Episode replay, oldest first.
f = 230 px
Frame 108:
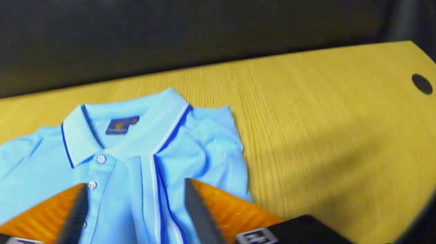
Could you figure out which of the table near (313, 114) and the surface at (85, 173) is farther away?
The table near (313, 114)
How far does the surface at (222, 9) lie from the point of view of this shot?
27.1 centimetres
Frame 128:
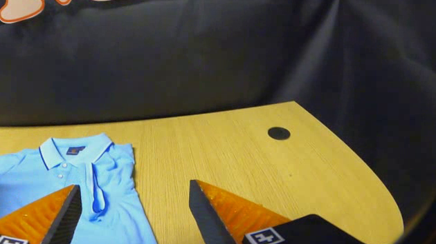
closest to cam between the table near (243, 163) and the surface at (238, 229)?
The surface at (238, 229)
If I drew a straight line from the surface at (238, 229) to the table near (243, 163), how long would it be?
34.3 centimetres
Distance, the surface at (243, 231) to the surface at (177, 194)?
28.3 centimetres
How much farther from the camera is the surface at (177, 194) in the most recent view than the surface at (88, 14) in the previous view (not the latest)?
12.7 centimetres
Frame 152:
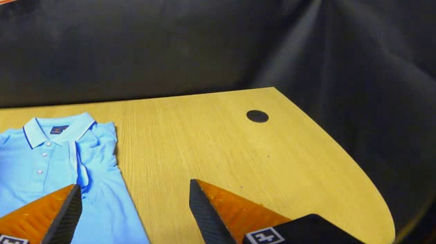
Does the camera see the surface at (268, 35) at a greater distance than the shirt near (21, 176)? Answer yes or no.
Yes
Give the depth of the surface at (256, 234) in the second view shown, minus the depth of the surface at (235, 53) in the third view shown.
-49.9 centimetres
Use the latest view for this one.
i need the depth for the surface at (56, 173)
29.6 centimetres
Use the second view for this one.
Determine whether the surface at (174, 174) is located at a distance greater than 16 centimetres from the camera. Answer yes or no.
Yes
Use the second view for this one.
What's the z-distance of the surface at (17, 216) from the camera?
7.0 centimetres
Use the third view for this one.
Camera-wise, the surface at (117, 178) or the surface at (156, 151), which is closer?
The surface at (117, 178)
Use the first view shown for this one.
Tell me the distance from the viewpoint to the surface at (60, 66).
29.3 centimetres
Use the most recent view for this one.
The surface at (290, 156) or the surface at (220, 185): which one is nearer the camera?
The surface at (220, 185)
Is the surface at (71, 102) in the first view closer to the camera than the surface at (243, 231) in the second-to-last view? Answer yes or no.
No
